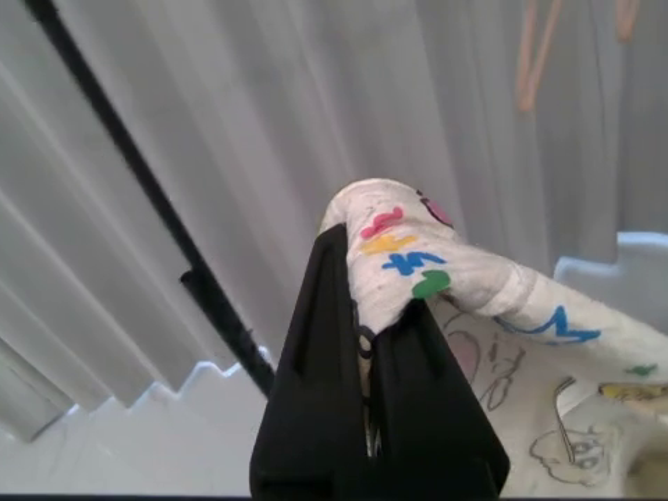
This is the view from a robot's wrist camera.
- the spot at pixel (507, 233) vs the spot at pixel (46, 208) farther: the spot at pixel (507, 233)
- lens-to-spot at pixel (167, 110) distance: 40.2 inches
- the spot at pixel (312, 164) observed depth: 44.9 inches
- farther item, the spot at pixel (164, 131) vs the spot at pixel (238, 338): the spot at pixel (164, 131)
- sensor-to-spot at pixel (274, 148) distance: 43.3 inches
